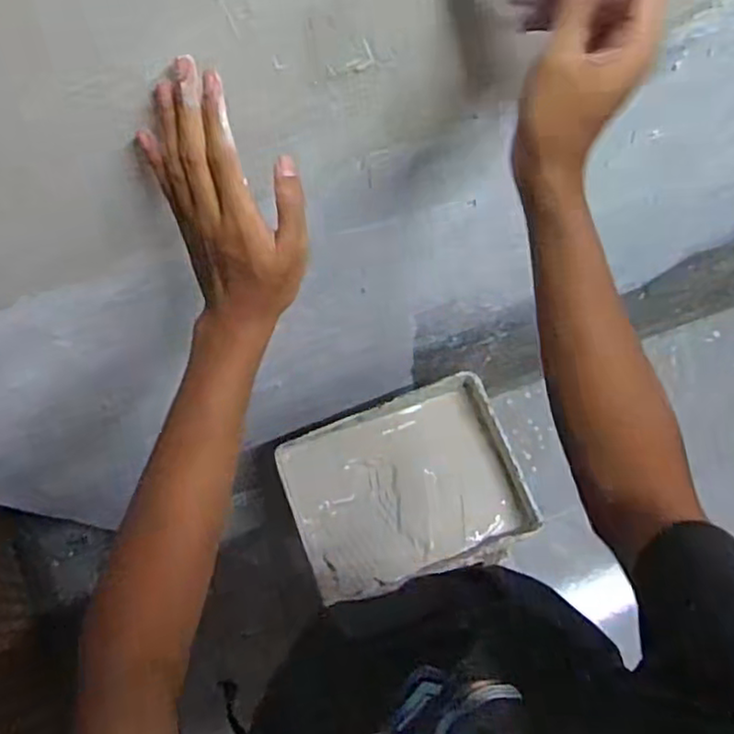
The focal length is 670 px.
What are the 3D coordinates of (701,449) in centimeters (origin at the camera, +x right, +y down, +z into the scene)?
(83.3, 20.5, 167.9)

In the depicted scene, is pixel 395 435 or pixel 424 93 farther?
pixel 395 435

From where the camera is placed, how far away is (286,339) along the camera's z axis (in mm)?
858

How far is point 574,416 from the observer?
47.3cm

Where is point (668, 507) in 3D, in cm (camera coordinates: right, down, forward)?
(20.3, 9.4, 45.3)

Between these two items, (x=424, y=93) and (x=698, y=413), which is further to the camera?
(x=698, y=413)

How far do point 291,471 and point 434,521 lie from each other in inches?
9.40

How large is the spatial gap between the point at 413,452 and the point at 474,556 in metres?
0.185

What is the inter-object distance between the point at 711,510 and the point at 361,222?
1457 millimetres

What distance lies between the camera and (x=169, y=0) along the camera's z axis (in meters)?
0.355

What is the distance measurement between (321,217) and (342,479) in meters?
0.554

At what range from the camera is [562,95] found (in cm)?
39.8

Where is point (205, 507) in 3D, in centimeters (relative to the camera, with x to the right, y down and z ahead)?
(-11.2, 9.7, 46.7)

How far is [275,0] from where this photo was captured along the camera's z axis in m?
0.386

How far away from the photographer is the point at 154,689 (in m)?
0.418

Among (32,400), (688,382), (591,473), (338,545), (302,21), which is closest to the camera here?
(302,21)

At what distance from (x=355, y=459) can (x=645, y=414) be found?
664 millimetres

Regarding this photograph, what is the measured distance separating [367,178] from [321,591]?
0.661 metres

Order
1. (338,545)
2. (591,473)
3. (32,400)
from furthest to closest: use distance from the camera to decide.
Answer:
1. (338,545)
2. (32,400)
3. (591,473)

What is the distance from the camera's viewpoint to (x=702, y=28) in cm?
54.3

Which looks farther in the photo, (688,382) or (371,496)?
(688,382)

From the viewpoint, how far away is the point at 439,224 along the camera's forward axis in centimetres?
70.4

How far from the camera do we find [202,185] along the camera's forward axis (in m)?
0.416
